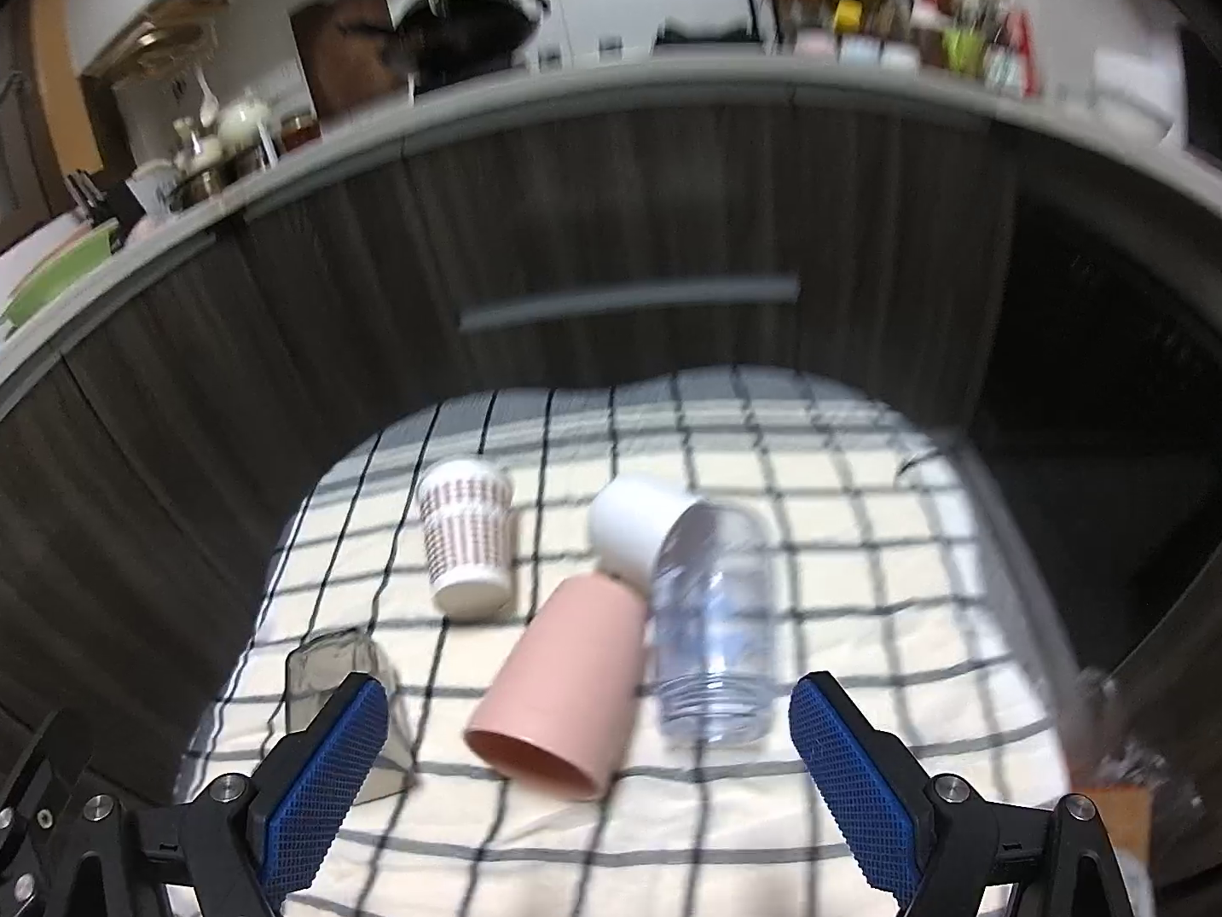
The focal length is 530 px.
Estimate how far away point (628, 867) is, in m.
0.227
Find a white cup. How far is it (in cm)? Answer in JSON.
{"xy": [633, 518], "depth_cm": 31.0}
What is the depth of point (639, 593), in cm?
31.2
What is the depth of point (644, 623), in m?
0.289
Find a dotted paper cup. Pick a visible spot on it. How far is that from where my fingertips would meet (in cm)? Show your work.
Where the fingertips would meet: pixel (592, 677), depth: about 12.9 cm
Dotted paper cup: pixel (462, 495), depth: about 34.8 cm
Forward = object depth - fingertip depth = 34.8 - 12.9 = 21.9 cm
Right of the fingertips: about -8.6 cm
Down from the fingertips: about -6.2 cm
Total distance = sqrt(forward^2 + right^2 + down^2) = sqrt(21.9^2 + (-8.6)^2 + (-6.2)^2) = 24.3 cm
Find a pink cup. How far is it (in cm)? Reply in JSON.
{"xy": [553, 722], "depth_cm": 22.3}
